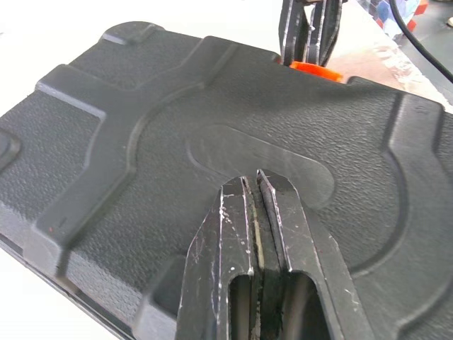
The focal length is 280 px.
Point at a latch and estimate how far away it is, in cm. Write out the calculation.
Position in the image: (311, 69)
Opposite edges: (292, 63), (343, 78)
Size in pixels = √((343 − 292)² + (78 − 63)²) = 53 px
True size ≈ 2.8 cm
Distance from the camera = focal length × true size ÷ size in pixels = 280 × 2.8 ÷ 53 = 14.8 cm
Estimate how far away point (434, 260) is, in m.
0.092
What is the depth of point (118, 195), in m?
0.114
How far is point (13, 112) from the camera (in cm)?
15.1
